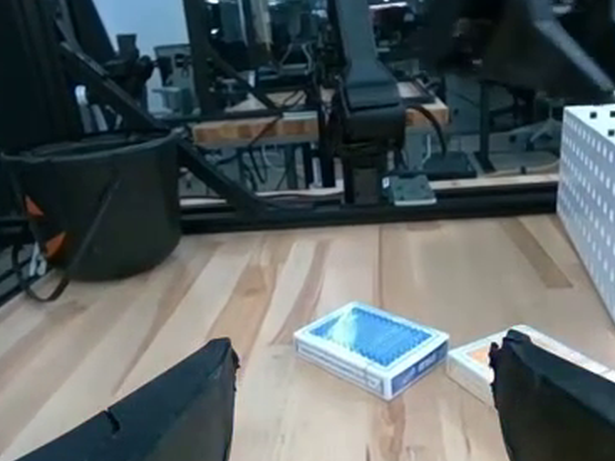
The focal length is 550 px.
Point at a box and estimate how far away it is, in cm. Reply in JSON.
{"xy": [379, 351], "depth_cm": 36.8}
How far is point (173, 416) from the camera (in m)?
0.07
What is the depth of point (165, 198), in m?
0.57
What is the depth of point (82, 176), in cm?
50.4
